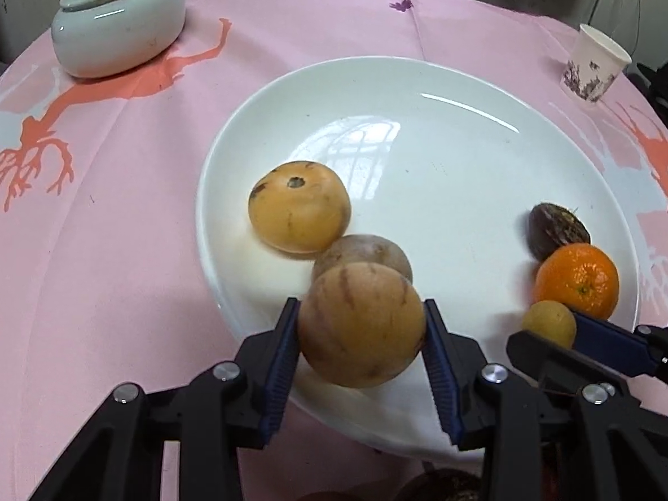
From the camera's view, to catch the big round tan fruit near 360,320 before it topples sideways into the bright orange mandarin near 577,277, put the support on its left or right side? Right
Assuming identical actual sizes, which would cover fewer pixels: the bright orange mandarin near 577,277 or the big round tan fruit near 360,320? The bright orange mandarin
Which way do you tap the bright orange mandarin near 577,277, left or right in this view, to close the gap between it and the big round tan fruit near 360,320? Left
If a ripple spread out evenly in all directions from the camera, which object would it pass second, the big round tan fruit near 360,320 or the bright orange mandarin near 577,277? The bright orange mandarin
